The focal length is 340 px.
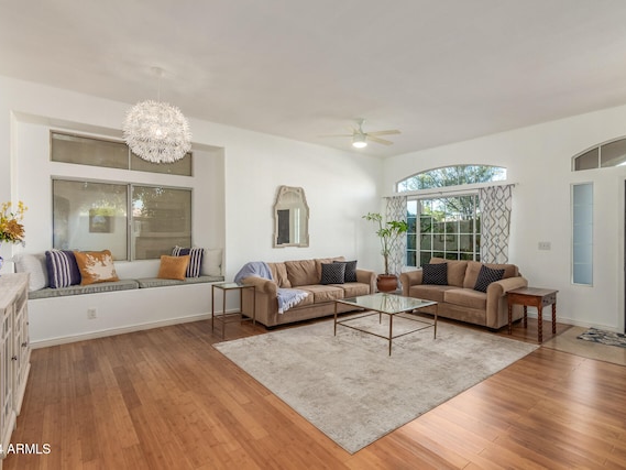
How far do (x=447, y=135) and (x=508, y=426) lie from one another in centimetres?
464

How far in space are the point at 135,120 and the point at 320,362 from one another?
9.54ft

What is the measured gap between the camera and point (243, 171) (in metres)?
5.62

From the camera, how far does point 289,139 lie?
611 cm

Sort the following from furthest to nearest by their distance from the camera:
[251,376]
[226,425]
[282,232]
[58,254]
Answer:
[282,232] → [58,254] → [251,376] → [226,425]

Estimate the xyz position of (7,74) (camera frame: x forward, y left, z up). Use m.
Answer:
(3.75, 3.22, 1.70)

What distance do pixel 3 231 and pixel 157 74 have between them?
202 centimetres

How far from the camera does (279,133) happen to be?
19.0 feet

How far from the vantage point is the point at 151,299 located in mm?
4723

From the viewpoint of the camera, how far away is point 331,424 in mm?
2388

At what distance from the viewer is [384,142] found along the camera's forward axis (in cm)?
495

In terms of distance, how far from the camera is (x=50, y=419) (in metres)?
2.50

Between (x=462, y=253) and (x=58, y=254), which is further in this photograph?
(x=462, y=253)

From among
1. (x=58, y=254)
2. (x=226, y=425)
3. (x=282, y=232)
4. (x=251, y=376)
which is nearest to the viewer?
(x=226, y=425)

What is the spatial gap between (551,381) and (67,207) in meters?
5.84

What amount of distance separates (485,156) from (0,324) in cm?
628

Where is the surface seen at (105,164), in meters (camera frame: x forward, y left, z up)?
(4.91, 2.89, 0.98)

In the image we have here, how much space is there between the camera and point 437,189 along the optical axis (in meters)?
6.46

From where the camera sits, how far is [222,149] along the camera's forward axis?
17.8ft

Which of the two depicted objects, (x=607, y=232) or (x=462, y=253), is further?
(x=462, y=253)

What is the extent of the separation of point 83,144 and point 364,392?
472 centimetres

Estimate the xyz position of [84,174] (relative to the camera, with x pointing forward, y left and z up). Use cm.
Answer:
(472, 306, 81)

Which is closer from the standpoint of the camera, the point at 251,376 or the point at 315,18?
the point at 315,18
